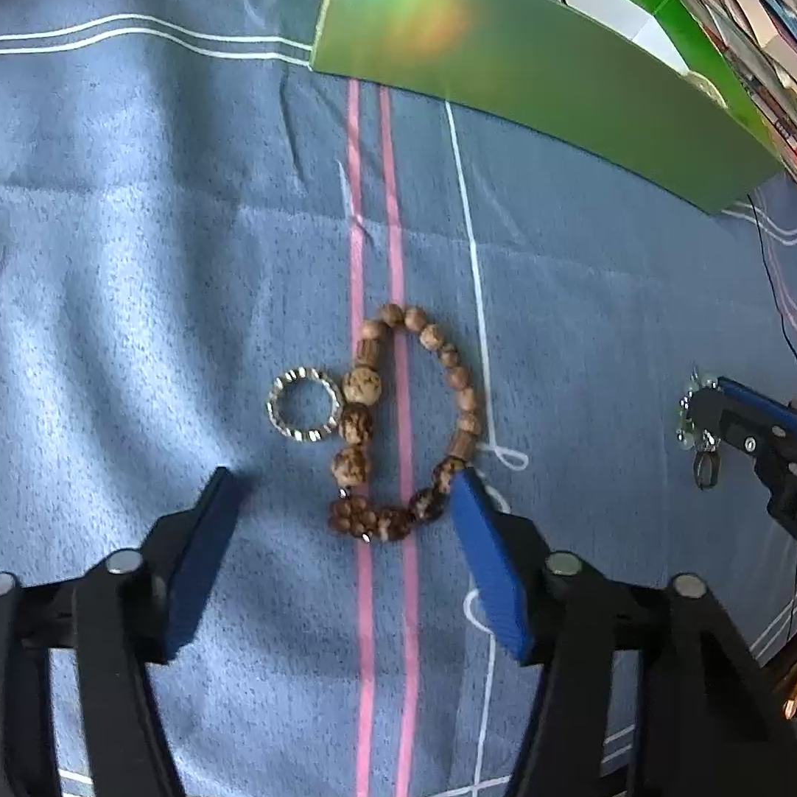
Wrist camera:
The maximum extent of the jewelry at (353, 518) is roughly 7.2 centimetres.
